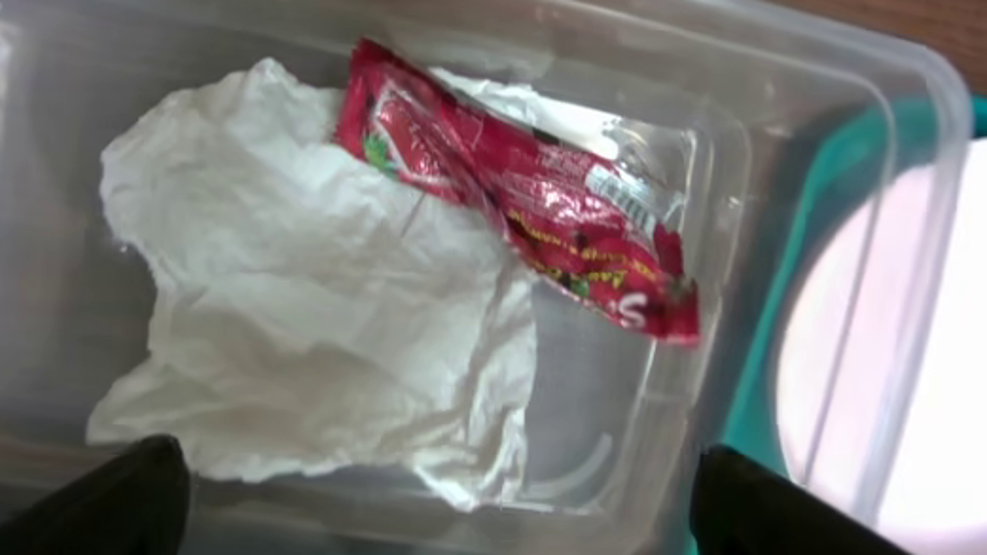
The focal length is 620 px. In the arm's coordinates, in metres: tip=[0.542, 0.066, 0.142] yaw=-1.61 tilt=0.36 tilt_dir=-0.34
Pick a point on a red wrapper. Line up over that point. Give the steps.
Red wrapper: pixel (527, 194)
Going straight down, the gripper lands at: (403, 320)
Gap right in the image ≈ 0.041 m
Gap up in the image ≈ 0.041 m
Image right, in the arm's axes = (cos(yaw), sin(yaw)) = (cos(-1.61), sin(-1.61)) = (-0.039, -0.999)
Image up, in the arm's axes = (-sin(yaw), cos(yaw)) = (0.999, -0.039)
Move = gap right × image right + gap up × image up = 0.041 × (-0.039, -0.999) + 0.041 × (0.999, -0.039) = (0.039, -0.043) m
New position = tip + move = (0.542, 0.066) + (0.039, -0.043) = (0.581, 0.023) m
Length of the move = √(0.039² + (-0.043)²) = 0.058 m
Lined up to begin with (within 0.02 m)? 0.058 ≥ 0.02, so no
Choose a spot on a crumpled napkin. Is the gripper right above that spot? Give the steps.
Crumpled napkin: pixel (309, 307)
Going straight down, the gripper lands at: (403, 320)
Gap right in the image ≈ -0.030 m
Gap up in the image ≈ 0.004 m
Image right, in the arm's axes = (cos(yaw), sin(yaw)) = (cos(-1.61), sin(-1.61)) = (-0.039, -0.999)
Image up, in the arm's axes = (-sin(yaw), cos(yaw)) = (0.999, -0.039)
Move = gap right × image right + gap up × image up = -0.030 × (-0.039, -0.999) + 0.004 × (0.999, -0.039) = (0.005, 0.030) m
New position = tip + move = (0.542, 0.066) + (0.005, 0.030) = (0.547, 0.096) m
Length of the move = √(0.005² + 0.030²) = 0.030 m
Lined up (within 0.02 m)? 0.030 ≥ 0.02, so no
